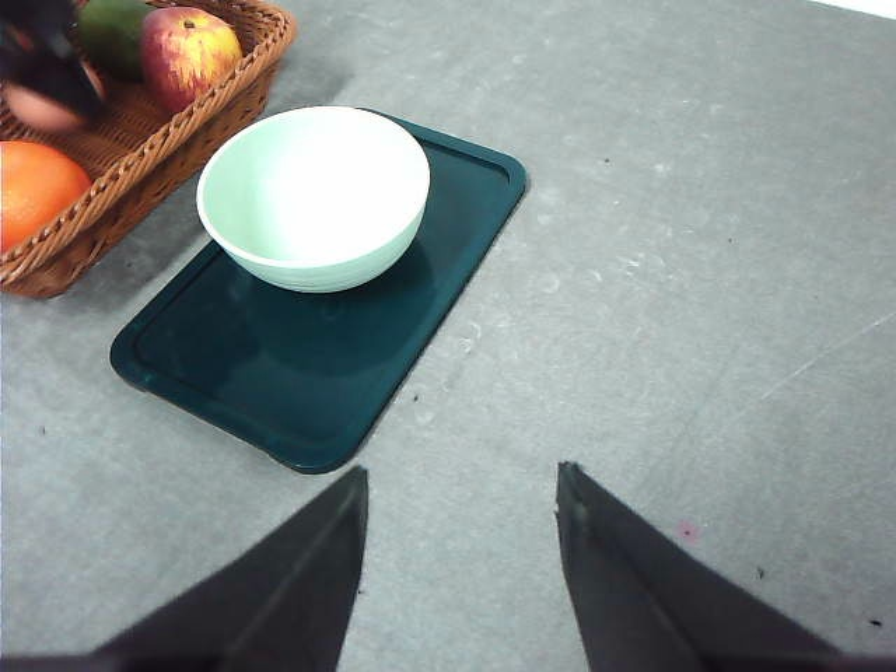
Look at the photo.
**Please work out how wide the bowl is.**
~0.131 m.

